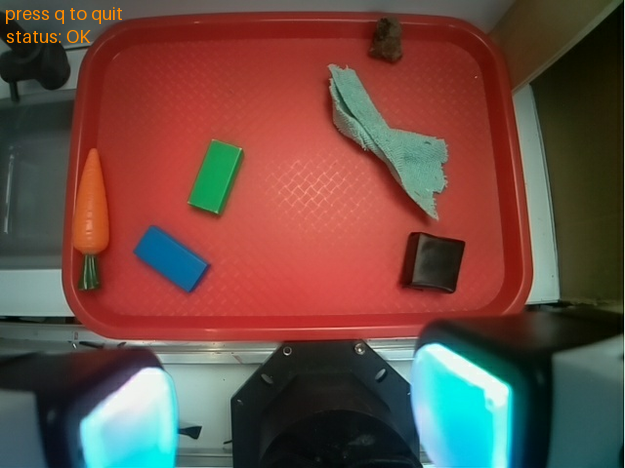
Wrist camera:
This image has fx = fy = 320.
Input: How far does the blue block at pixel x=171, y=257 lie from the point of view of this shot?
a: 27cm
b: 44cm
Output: a
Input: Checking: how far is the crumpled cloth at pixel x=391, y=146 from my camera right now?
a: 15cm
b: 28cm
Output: b
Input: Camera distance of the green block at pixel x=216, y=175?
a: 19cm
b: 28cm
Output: b
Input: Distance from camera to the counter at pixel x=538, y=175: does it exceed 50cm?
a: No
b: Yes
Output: a
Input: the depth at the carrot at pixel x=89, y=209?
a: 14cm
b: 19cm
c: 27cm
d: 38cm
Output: c
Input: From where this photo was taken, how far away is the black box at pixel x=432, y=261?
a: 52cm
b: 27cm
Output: b
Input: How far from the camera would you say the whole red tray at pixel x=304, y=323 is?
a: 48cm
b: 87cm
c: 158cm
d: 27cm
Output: d
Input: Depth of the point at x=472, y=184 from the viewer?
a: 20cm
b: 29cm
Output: b
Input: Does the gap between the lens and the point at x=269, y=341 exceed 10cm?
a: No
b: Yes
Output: b
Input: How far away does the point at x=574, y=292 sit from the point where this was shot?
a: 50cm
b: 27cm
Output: b
